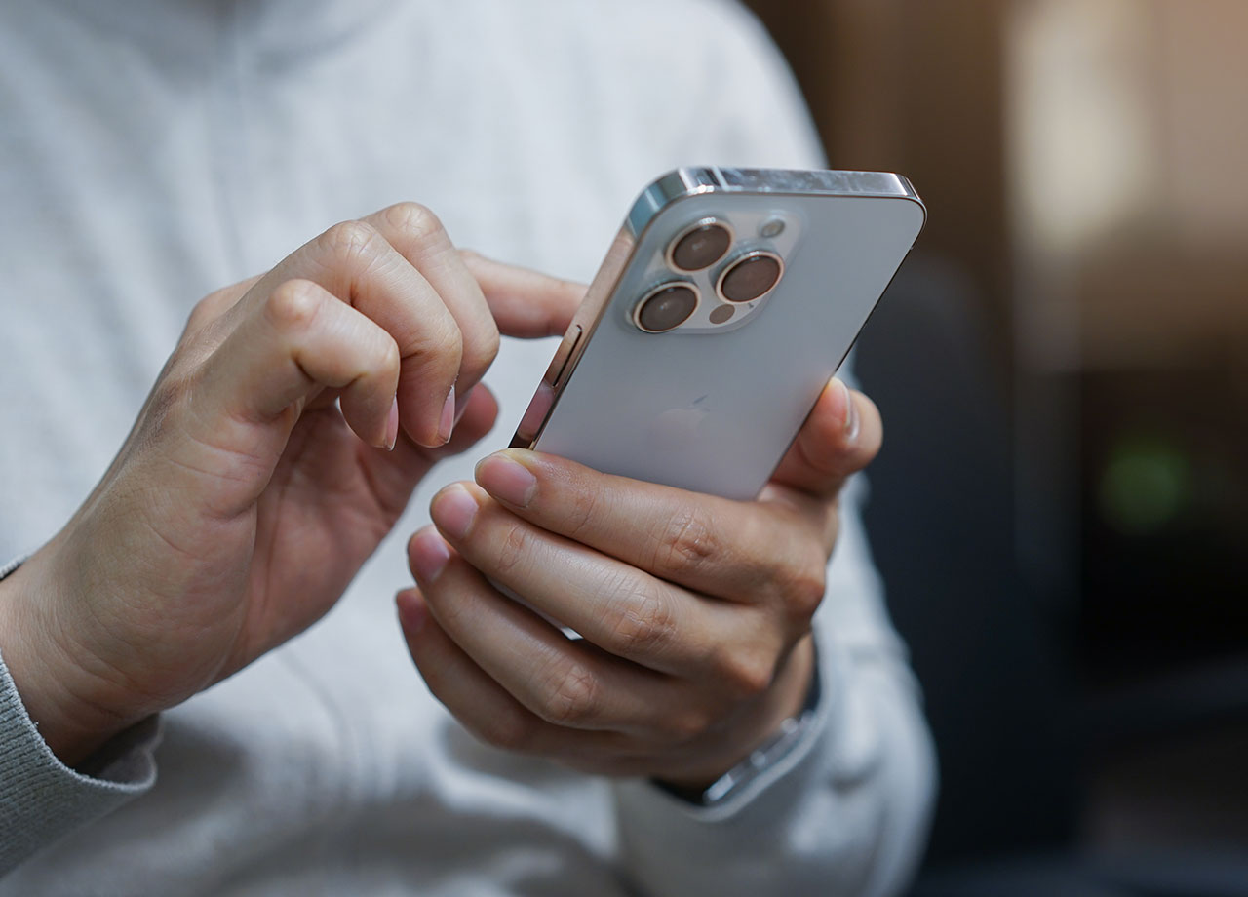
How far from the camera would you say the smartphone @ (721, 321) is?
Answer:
35.8 cm.
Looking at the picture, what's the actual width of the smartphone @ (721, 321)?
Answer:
6.5 cm.
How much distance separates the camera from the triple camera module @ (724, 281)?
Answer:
34.4 cm.
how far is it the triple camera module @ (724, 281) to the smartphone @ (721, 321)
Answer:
1.6 cm.
